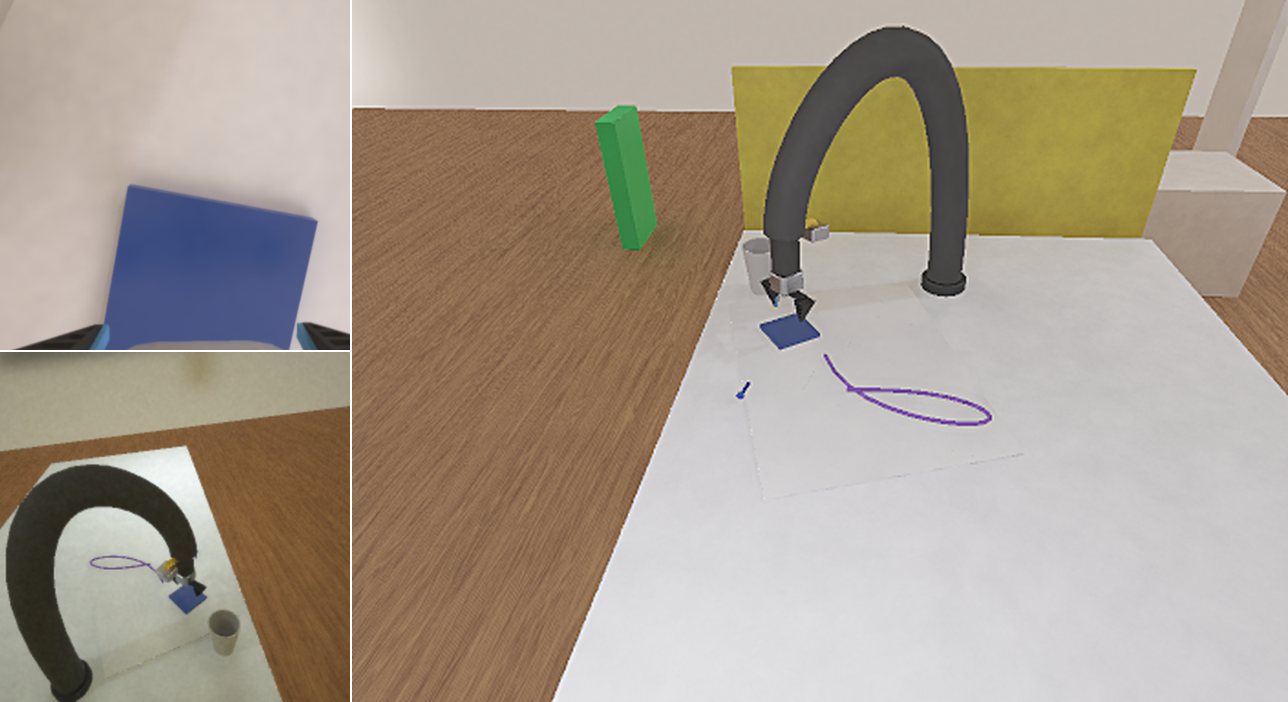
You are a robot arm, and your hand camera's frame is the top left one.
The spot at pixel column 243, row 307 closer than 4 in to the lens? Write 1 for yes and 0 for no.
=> 0
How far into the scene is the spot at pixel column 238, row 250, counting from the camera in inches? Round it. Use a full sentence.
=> Relative to the camera, the spot at pixel column 238, row 250 sits at a depth of 6 in.
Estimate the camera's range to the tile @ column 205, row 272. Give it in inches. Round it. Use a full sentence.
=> Relative to the camera, the tile @ column 205, row 272 sits at a depth of 6 in.
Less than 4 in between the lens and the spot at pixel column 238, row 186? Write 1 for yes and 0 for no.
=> 0
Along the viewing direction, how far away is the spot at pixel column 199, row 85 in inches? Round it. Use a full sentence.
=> The spot at pixel column 199, row 85 has a depth from the camera of 6 in.
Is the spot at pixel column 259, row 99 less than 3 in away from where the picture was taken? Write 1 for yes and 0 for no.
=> 0
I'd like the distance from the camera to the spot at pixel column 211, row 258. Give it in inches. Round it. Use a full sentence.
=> The depth of the spot at pixel column 211, row 258 is 6 in.
